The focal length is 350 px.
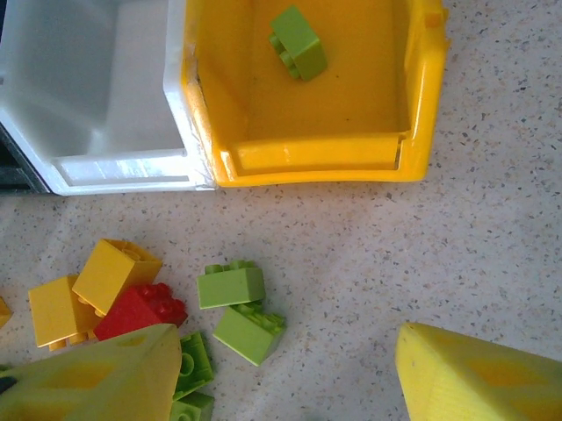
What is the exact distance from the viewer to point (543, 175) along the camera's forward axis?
0.195 metres

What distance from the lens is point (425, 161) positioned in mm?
175

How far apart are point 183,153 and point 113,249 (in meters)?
0.078

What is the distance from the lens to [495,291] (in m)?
0.192

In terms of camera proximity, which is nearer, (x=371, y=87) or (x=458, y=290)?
(x=458, y=290)

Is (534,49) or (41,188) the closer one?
(534,49)

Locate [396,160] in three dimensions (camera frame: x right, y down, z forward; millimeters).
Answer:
(60, -28, 180)

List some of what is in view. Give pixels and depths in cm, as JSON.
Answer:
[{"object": "red brick", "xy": [141, 309], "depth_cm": 20.5}, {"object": "yellow brick", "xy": [116, 272], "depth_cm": 21.4}]

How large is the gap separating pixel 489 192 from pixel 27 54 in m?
0.289

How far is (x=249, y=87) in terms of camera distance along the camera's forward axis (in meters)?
0.240

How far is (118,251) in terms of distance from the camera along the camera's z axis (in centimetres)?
21.6

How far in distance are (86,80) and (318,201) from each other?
19.2cm

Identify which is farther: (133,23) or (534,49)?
(133,23)

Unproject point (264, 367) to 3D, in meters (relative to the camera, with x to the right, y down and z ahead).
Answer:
(-0.011, 0.097, 0.214)

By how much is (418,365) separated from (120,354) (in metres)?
0.067

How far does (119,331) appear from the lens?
20.7 cm

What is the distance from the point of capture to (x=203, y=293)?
198 mm

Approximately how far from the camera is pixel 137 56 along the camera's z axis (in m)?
0.273
